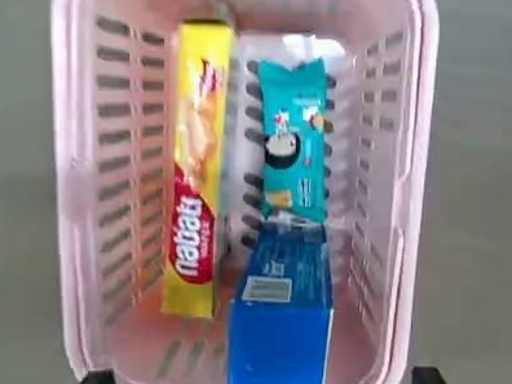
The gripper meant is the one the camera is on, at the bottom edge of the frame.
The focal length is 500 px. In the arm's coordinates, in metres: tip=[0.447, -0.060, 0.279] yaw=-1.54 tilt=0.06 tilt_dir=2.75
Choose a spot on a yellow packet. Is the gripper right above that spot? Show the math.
Yellow packet: at (204, 40)
Going straight down, the gripper lands at: (294, 212)
Gap right in the image ≈ -0.052 m
Gap up in the image ≈ 0.123 m
Image right, in the arm's axes = (cos(yaw), sin(yaw)) = (cos(-1.54), sin(-1.54)) = (0.031, -1.000)
Image up, in the arm's axes = (-sin(yaw), cos(yaw)) = (1.000, 0.031)
Move = gap right × image right + gap up × image up = -0.052 × (0.031, -1.000) + 0.123 × (1.000, 0.031) = (0.121, 0.056) m
Target = tip + move = (0.447, -0.060) + (0.121, 0.056) = (0.568, -0.004) m
Length of the move = √(0.121² + 0.056²) = 0.133 m
Lined up (within 0.02 m)? 0.133 ≥ 0.02, so no
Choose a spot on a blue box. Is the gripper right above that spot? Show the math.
Blue box: at (282, 308)
Going straight down, the gripper lands at: (294, 212)
Gap right in the image ≈ -0.002 m
Gap up in the image ≈ -0.021 m
Image right, in the arm's axes = (cos(yaw), sin(yaw)) = (cos(-1.54), sin(-1.54)) = (0.031, -1.000)
Image up, in the arm's axes = (-sin(yaw), cos(yaw)) = (1.000, 0.031)
Move = gap right × image right + gap up × image up = -0.002 × (0.031, -1.000) + (-0.021) × (1.000, 0.031) = (-0.021, 0.001) m
Target = tip + move = (0.447, -0.060) + (-0.021, 0.001) = (0.426, -0.059) m
Length of the move = √((-0.021)² + 0.001²) = 0.021 m
Lined up (within 0.02 m)? 0.021 ≥ 0.02, so no
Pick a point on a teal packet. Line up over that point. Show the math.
Teal packet: at (292, 92)
Going straight down, the gripper lands at: (294, 212)
Gap right in the image ≈ 0.000 m
Gap up in the image ≈ 0.092 m
Image right, in the arm's axes = (cos(yaw), sin(yaw)) = (cos(-1.54), sin(-1.54)) = (0.031, -1.000)
Image up, in the arm's axes = (-sin(yaw), cos(yaw)) = (1.000, 0.031)
Move = gap right × image right + gap up × image up = 0.000 × (0.031, -1.000) + 0.092 × (1.000, 0.031) = (0.092, 0.003) m
Target = tip + move = (0.447, -0.060) + (0.092, 0.003) = (0.539, -0.057) m
Length of the move = √(0.092² + 0.003²) = 0.092 m
Lined up before the move (within 0.02 m)? 0.092 ≥ 0.02, so no
